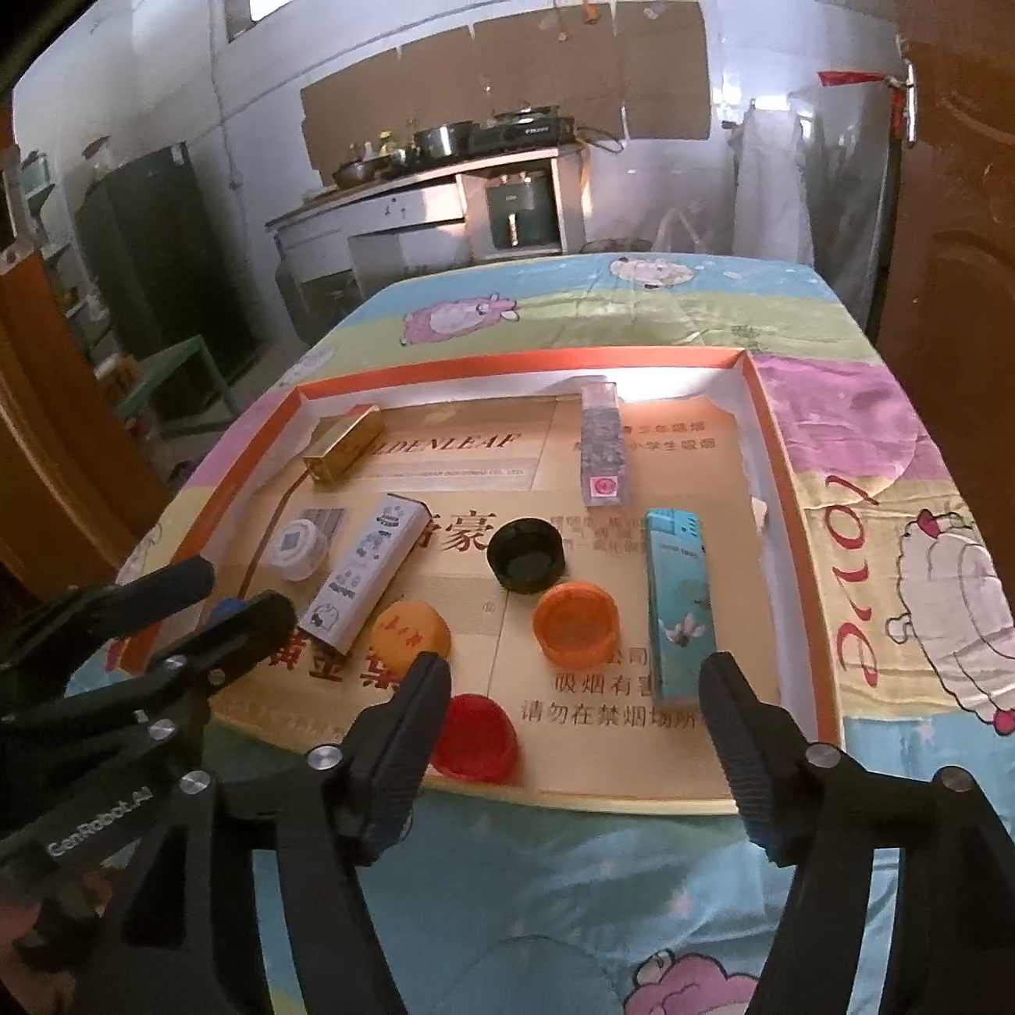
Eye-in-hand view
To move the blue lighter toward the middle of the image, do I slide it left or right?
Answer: left
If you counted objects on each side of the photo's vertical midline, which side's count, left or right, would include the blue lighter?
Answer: right
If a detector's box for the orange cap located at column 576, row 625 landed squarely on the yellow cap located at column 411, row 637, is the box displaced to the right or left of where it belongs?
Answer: left
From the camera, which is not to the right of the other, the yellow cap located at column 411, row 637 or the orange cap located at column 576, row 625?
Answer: the yellow cap
